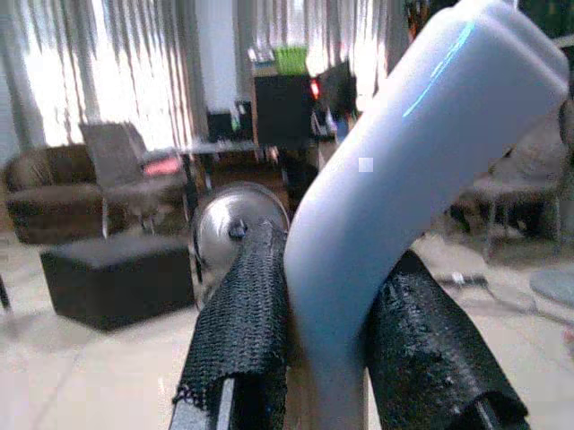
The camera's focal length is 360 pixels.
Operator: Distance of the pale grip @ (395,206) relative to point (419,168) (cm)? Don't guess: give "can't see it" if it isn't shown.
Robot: 0.8 cm
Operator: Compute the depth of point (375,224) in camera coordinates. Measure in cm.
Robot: 6.5 cm
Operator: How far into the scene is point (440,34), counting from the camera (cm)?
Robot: 6.5 cm
